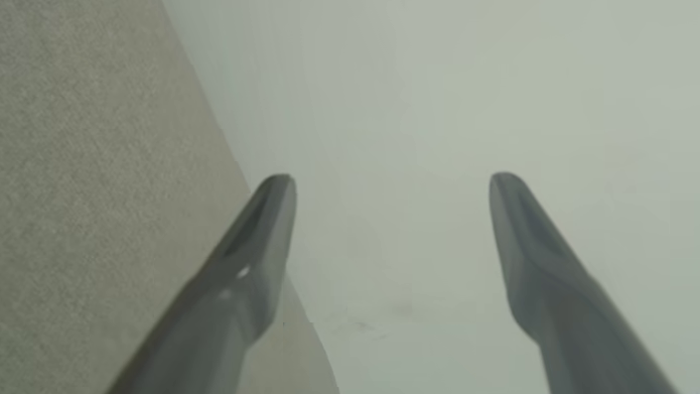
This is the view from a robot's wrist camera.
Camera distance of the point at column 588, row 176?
The camera is 73.0 cm from the point at column 588, row 176.
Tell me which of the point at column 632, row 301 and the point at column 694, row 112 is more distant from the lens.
The point at column 632, row 301, by depth.
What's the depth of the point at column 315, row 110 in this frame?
64.6 cm or so.
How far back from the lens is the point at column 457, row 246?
About 82.3 cm.
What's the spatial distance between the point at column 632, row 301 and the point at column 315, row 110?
Roughly 73.0 cm in a straight line.
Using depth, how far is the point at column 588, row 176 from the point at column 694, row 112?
I'd say 17.6 cm.
